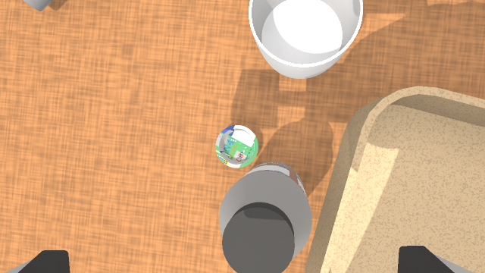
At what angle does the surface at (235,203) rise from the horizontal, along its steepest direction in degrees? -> 68
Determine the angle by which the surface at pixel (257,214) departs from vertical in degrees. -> 90
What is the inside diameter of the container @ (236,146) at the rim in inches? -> 1.1
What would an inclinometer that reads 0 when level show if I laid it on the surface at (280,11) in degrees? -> 0
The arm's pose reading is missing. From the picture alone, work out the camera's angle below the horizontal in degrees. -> 83
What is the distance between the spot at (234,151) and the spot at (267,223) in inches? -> 6.0
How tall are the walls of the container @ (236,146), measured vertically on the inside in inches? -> 0.5
